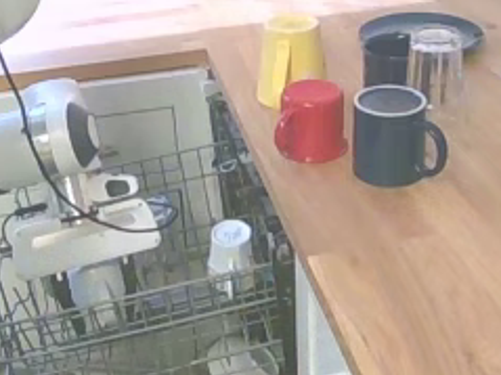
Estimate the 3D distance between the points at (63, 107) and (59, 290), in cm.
27.0
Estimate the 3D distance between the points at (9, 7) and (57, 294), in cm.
44.1
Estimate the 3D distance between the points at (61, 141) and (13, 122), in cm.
6.5
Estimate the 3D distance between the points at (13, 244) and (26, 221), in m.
0.034
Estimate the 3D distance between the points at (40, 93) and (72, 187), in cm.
13.2
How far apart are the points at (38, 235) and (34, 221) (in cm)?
2.1
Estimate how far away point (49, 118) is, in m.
1.006
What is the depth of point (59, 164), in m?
1.010
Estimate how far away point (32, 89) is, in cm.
109.3
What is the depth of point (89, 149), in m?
1.024
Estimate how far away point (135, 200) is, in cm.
111.6
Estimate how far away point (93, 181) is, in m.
1.099
